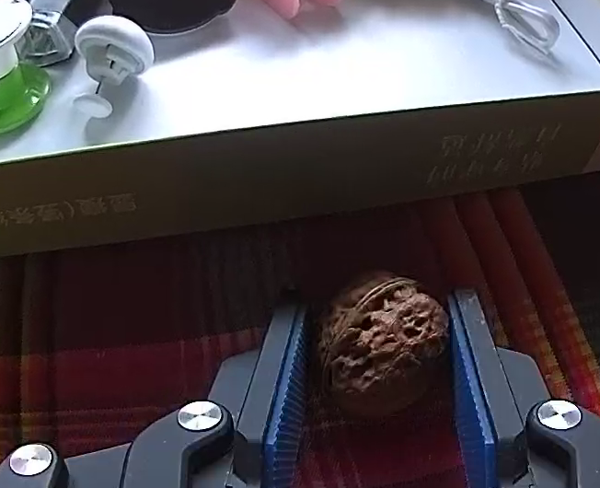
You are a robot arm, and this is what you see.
Of point (441, 175) and point (341, 36), the lower depth value goes to point (441, 175).
From where the picture was taken, point (474, 371) is about 3.6 in away.
The camera is separated from point (61, 317) by 5.3 in.
Point (374, 284) sits 4.5 in from the camera.
Between point (17, 276) and point (425, 485), the object deeper in the scene is point (17, 276).
